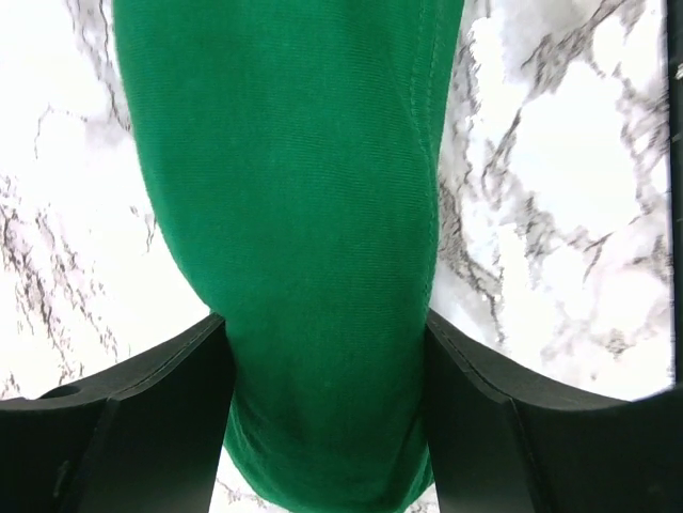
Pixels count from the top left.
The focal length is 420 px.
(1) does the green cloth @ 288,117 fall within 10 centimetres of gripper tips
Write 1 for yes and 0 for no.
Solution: 1
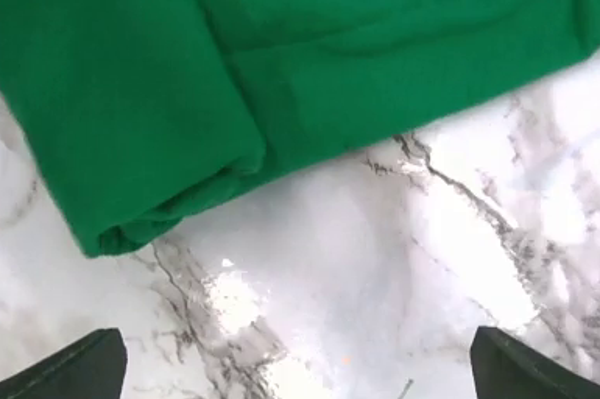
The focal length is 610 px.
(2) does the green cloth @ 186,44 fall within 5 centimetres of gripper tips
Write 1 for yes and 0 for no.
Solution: 0
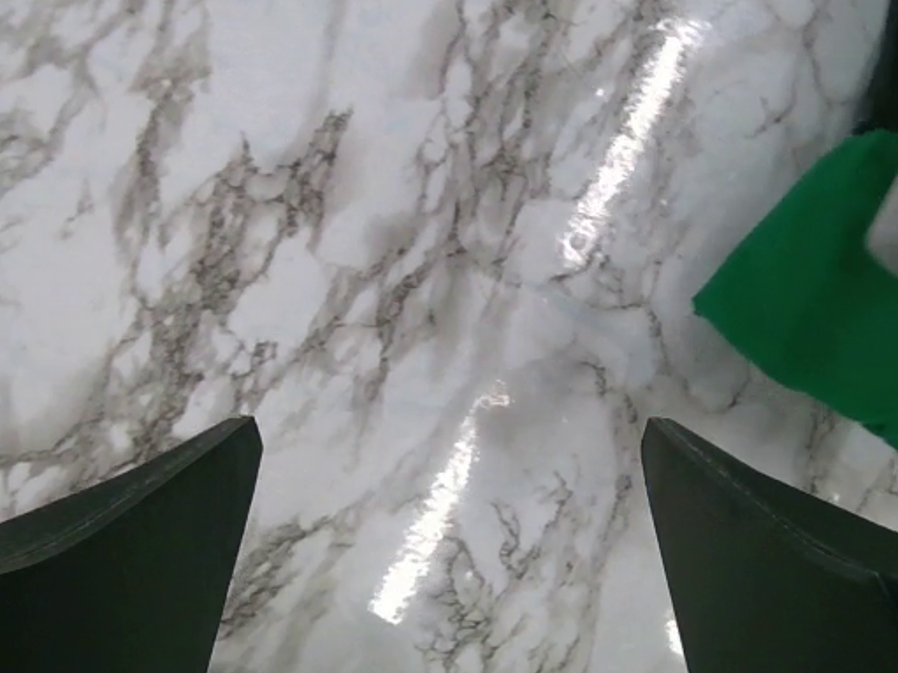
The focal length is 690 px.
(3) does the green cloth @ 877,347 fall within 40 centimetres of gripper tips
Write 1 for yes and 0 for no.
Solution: 1
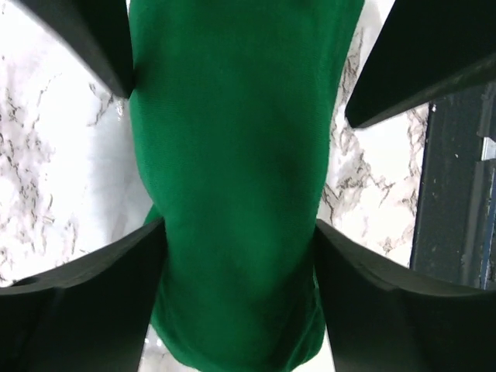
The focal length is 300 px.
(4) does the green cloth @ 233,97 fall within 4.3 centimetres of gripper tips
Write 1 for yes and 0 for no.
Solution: 0
